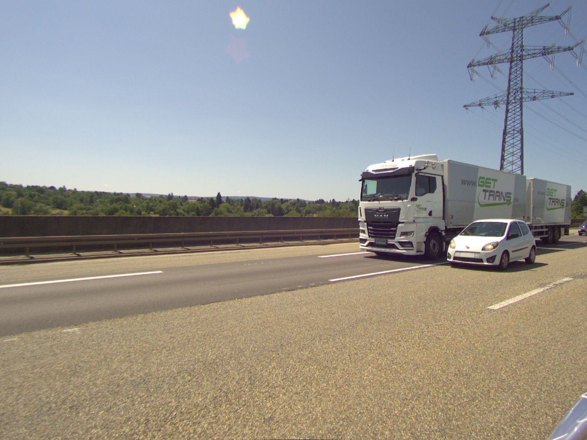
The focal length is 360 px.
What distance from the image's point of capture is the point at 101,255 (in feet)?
42.9

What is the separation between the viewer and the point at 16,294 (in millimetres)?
7067

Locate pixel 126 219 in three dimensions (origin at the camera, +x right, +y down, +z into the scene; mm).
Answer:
(-6817, -34, 15017)

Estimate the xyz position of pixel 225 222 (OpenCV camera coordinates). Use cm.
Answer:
(-331, 13, 1786)

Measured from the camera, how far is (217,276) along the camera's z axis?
357 inches

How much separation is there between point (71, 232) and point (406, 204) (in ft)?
40.3

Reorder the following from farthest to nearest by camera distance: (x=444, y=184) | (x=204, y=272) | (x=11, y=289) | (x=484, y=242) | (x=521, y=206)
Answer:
(x=521, y=206)
(x=444, y=184)
(x=484, y=242)
(x=204, y=272)
(x=11, y=289)

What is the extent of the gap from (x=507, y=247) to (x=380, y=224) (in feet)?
13.7

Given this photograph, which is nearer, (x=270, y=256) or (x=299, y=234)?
(x=270, y=256)

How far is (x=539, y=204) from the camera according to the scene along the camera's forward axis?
19.4m

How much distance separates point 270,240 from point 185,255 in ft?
19.7

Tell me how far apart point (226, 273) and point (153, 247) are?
6952 millimetres

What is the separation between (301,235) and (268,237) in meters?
1.75

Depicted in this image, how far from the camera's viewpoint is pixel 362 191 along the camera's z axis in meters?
13.9

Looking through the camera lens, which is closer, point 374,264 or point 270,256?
point 374,264

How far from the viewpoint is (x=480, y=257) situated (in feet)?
34.8

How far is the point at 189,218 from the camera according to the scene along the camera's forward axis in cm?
1667

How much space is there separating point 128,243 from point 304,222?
9.56m

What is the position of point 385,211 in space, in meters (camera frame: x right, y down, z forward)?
(3.28, -0.30, 12.93)

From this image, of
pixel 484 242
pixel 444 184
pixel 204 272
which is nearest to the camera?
pixel 204 272

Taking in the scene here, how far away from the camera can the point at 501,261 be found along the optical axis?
10317mm

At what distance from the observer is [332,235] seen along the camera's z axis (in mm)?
22547

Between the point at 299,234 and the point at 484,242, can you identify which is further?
the point at 299,234
